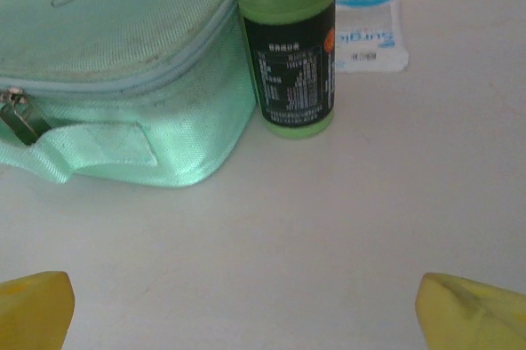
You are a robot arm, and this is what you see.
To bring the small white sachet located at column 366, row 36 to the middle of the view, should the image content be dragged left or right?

left

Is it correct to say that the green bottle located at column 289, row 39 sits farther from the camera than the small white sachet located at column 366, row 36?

no

